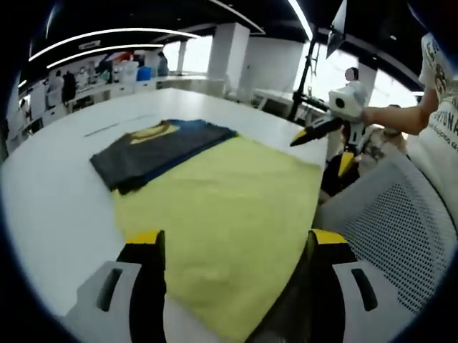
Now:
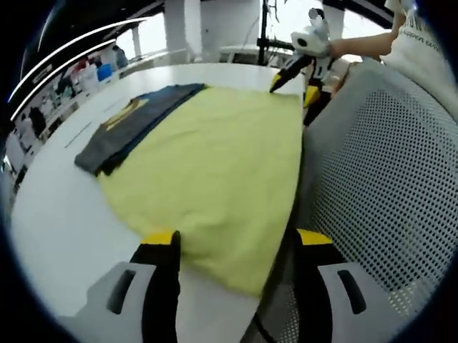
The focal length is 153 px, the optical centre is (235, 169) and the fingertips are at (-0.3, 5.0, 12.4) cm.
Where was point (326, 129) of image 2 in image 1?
[341, 211]
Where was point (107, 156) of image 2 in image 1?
[126, 176]
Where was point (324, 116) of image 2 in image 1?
[342, 197]
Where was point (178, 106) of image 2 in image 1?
[206, 149]
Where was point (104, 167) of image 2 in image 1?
[121, 186]
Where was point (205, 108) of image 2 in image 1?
[232, 159]
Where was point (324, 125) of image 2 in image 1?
[340, 206]
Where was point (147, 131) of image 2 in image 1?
[171, 166]
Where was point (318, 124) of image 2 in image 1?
[334, 204]
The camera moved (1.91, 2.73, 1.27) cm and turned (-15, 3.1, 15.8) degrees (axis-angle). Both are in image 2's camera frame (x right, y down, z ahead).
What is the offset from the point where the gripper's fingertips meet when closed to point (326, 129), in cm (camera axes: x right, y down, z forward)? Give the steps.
In image 1: (341, 211)
Lens distortion: too large to triangulate
Depth by eye ≈ 17.1 cm
Right of the camera ≈ 12.1 cm
Down from the camera ≈ -5.3 cm
Offset = (right, down, depth) - fingertips = (12.1, -5.3, 17.1) - (-0.3, 5.0, 12.4) = (12.4, -10.3, 4.7) cm
Would closing now pinch that exact spot? no
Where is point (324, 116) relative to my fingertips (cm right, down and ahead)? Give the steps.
In image 1: (342, 197)
Lens distortion: too large to triangulate
Depth by eye ≈ 18.8 cm
Right of the camera ≈ 13.3 cm
Down from the camera ≈ -8.0 cm
Offset = (right, down, depth) - fingertips = (13.3, -8.0, 18.8) - (-0.3, 5.0, 12.4) = (13.6, -13.0, 6.4) cm
Would closing now pinch that exact spot? no
